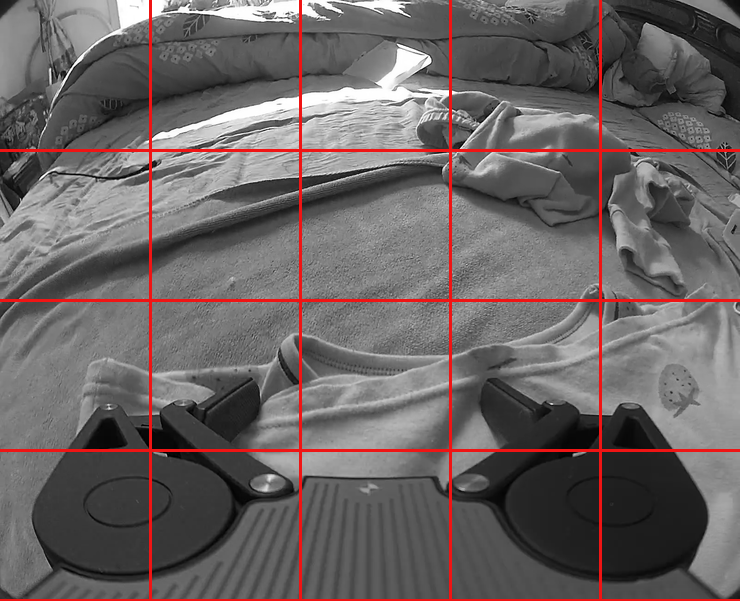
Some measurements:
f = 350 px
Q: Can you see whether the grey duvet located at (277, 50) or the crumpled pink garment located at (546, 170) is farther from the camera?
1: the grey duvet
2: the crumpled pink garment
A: 1: the grey duvet
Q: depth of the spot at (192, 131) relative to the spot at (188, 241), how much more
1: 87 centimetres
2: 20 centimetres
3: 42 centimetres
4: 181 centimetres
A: 2: 20 centimetres
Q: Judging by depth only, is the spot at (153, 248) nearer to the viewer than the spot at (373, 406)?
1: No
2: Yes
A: 1: No
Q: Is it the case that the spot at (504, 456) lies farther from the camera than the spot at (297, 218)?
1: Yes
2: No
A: 2: No
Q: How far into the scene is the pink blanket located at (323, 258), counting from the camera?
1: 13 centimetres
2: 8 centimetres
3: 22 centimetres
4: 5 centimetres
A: 3: 22 centimetres
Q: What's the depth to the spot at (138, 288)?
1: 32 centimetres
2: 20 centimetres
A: 2: 20 centimetres
